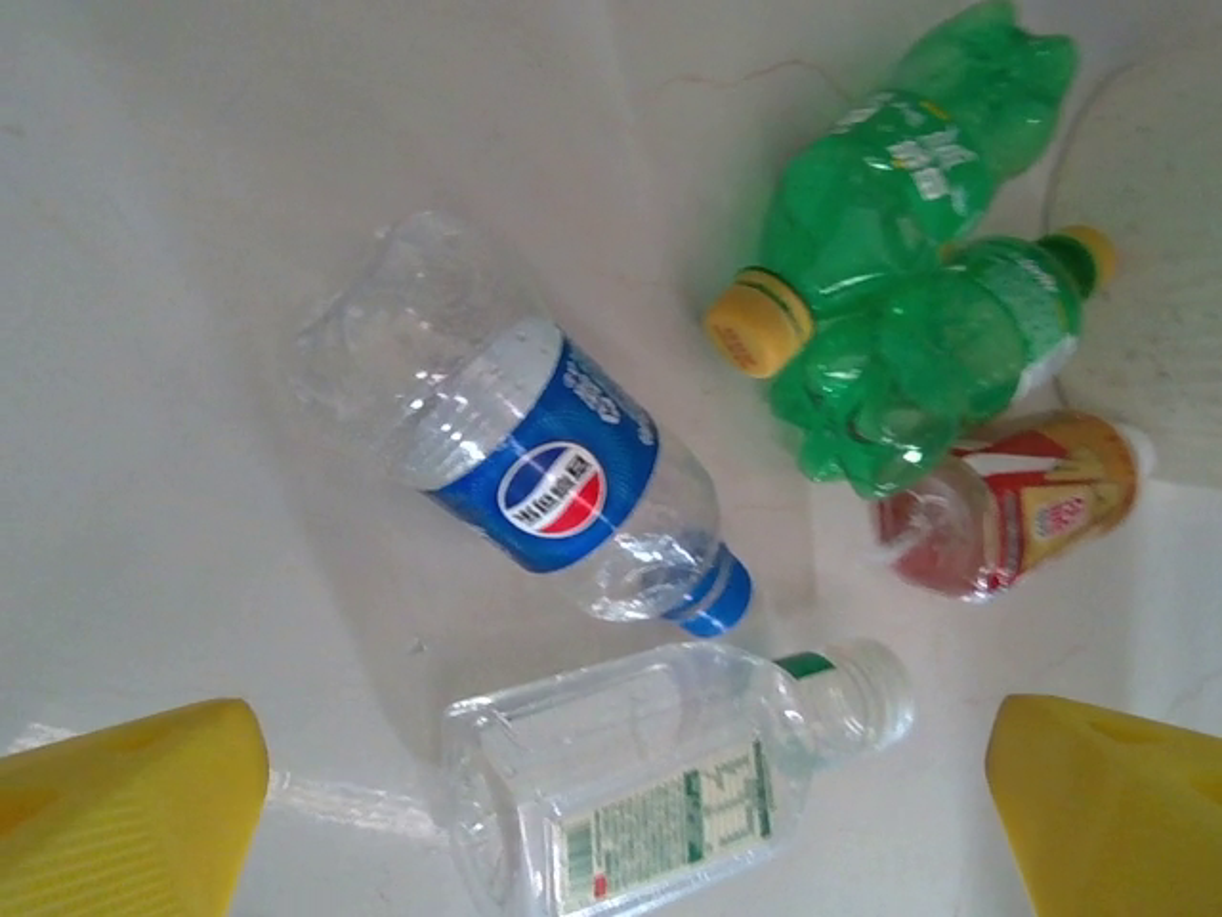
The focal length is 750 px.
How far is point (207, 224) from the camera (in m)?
0.193
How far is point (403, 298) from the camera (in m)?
0.164
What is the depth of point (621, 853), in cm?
19.5
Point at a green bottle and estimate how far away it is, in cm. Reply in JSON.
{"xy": [905, 172], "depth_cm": 22.9}
